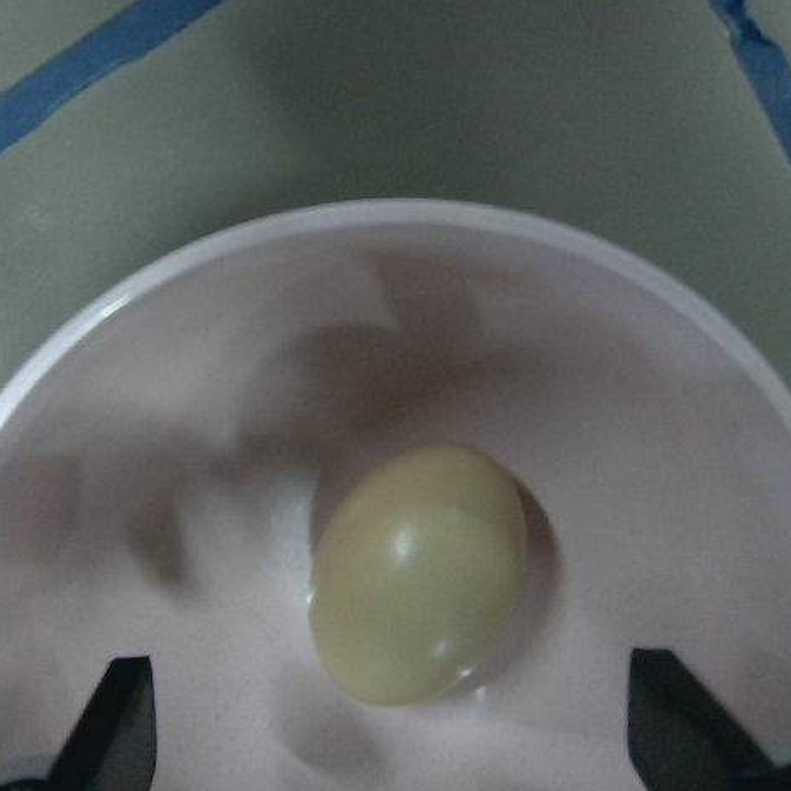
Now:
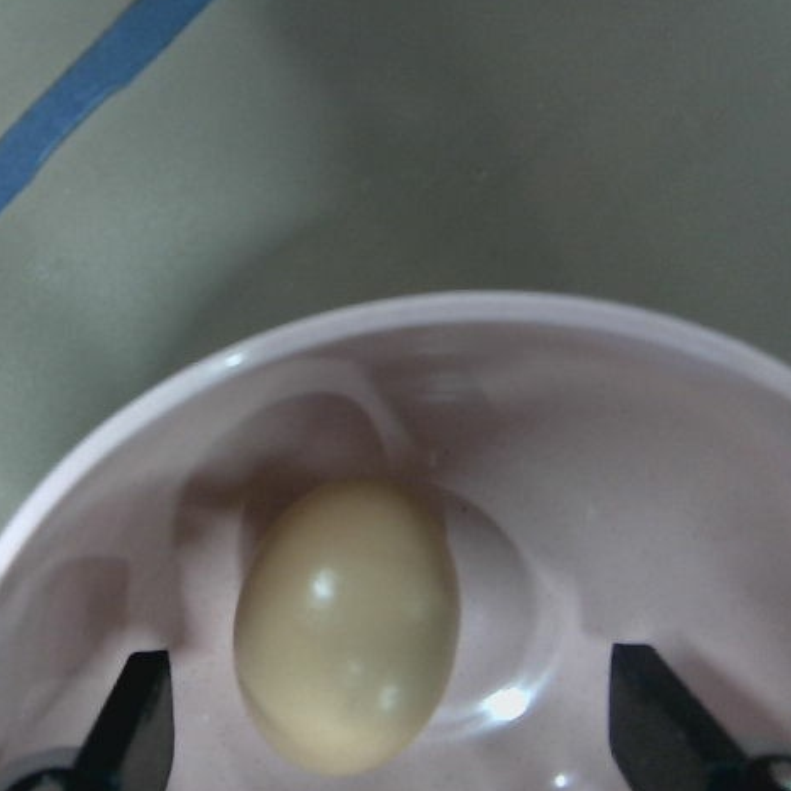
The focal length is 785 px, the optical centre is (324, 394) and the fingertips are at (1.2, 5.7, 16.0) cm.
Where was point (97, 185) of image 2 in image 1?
[98, 141]
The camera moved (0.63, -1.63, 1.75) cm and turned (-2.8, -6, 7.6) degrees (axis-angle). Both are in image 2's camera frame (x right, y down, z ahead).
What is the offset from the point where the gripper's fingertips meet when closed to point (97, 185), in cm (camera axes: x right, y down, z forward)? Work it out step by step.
In image 1: (98, 141)
Lens distortion: small
Corrected for the turn = (98, 141) rotated by (2.8, 6, -7.6) degrees = (148, 132)
Shift in y = 132 - 185 = -53 px
Pixels from centre = 132 - 394 = -262 px
Depth = (focal length * move down - pixels from centre * move ahead) / shift = (785 * (-1.63) - (-262) * 1.75) / (-53) = (-1279.55 - (-458.5)) / (-53) = -821.05 / (-53) = 15.5 cm
Right of the camera = (x - centre x) * depth / focal length = (97 - 324) * 15.5 / 785 = -4.5 cm
Down from the camera = (y - centre y) * depth / focal length = (185 - 394) * 15.5 / 785 = -4.1 cm
From the fingertips = (right, down, depth) - fingertips = (-4.5, -4.1, 15.5) - (1.2, 5.7, 16.0) = (-5.7, -9.8, -0.5) cm
If I closed now, would that point be between the fingertips? no
